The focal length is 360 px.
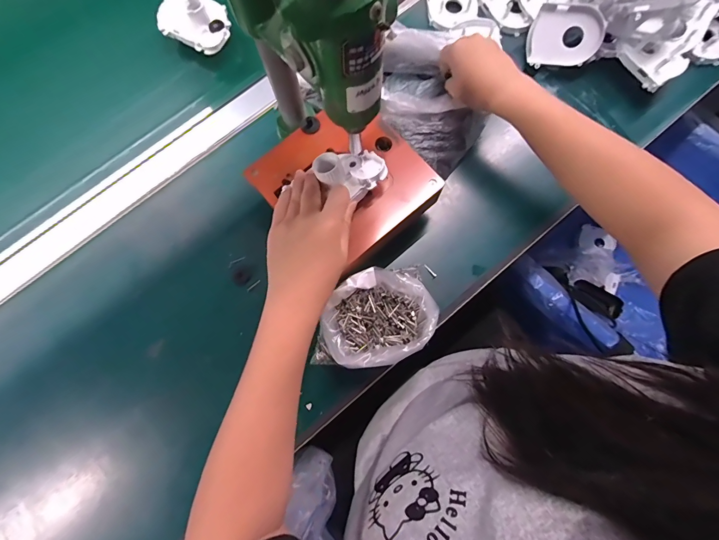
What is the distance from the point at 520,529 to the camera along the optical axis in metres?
0.227

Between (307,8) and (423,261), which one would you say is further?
(423,261)

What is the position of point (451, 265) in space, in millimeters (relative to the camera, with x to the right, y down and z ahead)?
(108, -6, 423)

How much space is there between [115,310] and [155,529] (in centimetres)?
24.1

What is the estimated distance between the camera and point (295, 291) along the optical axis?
303mm

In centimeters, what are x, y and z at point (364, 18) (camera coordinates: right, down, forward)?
(0.3, -13.2, 18.8)

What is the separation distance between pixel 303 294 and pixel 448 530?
0.199m

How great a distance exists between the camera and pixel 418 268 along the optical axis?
420mm

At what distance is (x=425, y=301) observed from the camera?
1.210 ft

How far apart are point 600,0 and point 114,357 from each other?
698 millimetres

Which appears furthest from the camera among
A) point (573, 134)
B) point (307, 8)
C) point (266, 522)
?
point (573, 134)

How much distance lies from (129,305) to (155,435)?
15.0cm

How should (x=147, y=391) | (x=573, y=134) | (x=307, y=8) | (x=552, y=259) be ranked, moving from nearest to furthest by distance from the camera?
(x=307, y=8) → (x=573, y=134) → (x=147, y=391) → (x=552, y=259)

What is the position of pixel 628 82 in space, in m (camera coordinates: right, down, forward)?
(0.330, -0.229, 0.439)

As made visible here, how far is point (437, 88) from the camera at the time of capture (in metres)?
0.462

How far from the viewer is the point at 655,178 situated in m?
0.328

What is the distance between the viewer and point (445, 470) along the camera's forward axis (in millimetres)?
282

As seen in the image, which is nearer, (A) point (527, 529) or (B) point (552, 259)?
(A) point (527, 529)

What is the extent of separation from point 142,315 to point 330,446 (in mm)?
304

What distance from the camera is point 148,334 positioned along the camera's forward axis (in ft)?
1.342

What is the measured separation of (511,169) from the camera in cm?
45.7

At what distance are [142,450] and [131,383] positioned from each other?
7.3 centimetres

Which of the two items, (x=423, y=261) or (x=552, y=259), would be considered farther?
(x=552, y=259)
